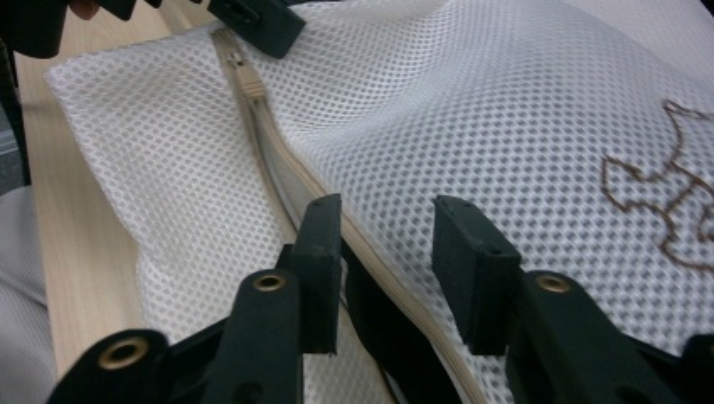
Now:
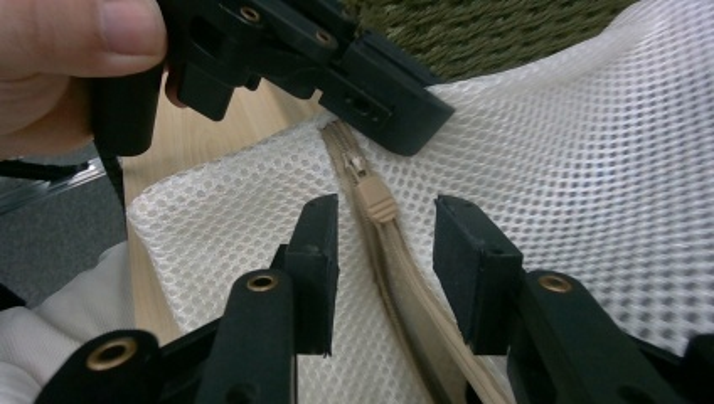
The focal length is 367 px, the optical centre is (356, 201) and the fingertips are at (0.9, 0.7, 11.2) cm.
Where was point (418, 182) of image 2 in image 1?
[283, 78]
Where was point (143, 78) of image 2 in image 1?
out of view
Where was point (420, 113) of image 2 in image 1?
[280, 21]
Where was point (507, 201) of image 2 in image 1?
[348, 95]
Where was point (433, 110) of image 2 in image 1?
[289, 19]
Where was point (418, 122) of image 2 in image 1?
[279, 28]
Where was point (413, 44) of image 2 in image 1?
out of view
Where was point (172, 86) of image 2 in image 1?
out of view
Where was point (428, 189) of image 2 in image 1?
[291, 83]
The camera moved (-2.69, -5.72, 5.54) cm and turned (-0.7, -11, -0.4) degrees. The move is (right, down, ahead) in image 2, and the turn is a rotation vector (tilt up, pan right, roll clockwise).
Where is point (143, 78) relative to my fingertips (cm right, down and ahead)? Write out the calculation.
Match in image 1: out of view, so can't triangulate
Estimated depth ≈ 14.3 cm
Right of the camera = (x − centre x) × depth / focal length = (143 − 356) × 14.3 / 367 = -8.3 cm
Down from the camera = (y − centre y) × depth / focal length = (78 − 201) × 14.3 / 367 = -4.8 cm
Offset = (right, down, depth) − fingertips = (-8.3, -4.8, 14.3) − (0.9, 0.7, 11.2) = (-9.2, -5.5, 3.1) cm
If I closed now, would that point be between the fingertips? no
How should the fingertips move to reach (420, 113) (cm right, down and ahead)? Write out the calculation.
Match in image 1: (280, 21)
Lens distortion: small
Without the rotation = (280, 21) rotated by (0.7, 11, 0.4) degrees = (353, 19)
Shift in y = 19 − 113 = -94 px
Pixels from centre = 19 − 201 = -182 px
Depth = (focal length × move down − pixels from centre × move ahead) / shift = (367 × (-5.72) − (-182) × 5.54) / (-94) = (-2099.24 − (-1008.28)) / (-94) = -1090.96 / (-94) = 11.6 cm
Right of the camera = (x − centre x) × depth / focal length = (420 − 356) × 11.6 / 367 = 2.0 cm
Down from the camera = (y − centre y) × depth / focal length = (113 − 201) × 11.6 / 367 = -2.8 cm
Offset = (right, down, depth) − fingertips = (2.0, -2.8, 11.6) − (0.9, 0.7, 11.2) = (1.1, -3.5, 0.4) cm
If I closed now, would that point be between the fingertips? no
